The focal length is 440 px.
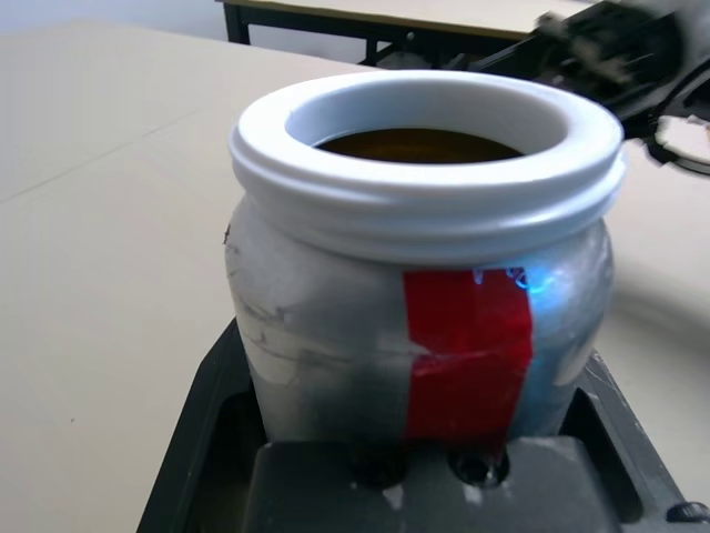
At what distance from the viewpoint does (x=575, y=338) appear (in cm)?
6.3

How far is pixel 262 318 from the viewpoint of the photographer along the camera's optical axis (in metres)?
0.063

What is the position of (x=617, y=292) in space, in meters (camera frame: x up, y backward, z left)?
(-0.019, -0.340, -0.199)

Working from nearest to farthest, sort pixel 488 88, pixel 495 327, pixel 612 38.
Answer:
1. pixel 495 327
2. pixel 488 88
3. pixel 612 38

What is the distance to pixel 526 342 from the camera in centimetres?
5.8

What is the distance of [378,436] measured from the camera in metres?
0.064

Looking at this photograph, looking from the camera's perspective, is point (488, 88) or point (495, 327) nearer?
point (495, 327)

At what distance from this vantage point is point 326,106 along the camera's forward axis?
79 mm

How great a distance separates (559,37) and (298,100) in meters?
0.266

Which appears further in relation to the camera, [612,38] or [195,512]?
[612,38]

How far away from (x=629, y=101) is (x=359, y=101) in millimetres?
246

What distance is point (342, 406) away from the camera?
0.205 feet

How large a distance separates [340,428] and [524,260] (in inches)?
1.41

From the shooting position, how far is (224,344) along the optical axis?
0.295ft

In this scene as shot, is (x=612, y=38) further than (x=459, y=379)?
Yes

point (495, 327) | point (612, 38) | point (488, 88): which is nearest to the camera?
point (495, 327)

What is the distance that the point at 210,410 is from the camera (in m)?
0.076

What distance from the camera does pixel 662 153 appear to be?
28.2cm

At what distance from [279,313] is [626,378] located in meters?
0.287

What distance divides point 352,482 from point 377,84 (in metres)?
0.069

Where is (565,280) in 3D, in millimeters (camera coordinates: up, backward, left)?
(-2, -60, -28)

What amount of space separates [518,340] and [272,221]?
37mm

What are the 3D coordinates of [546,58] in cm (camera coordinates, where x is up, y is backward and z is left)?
(13.7, -28.5, -12.1)
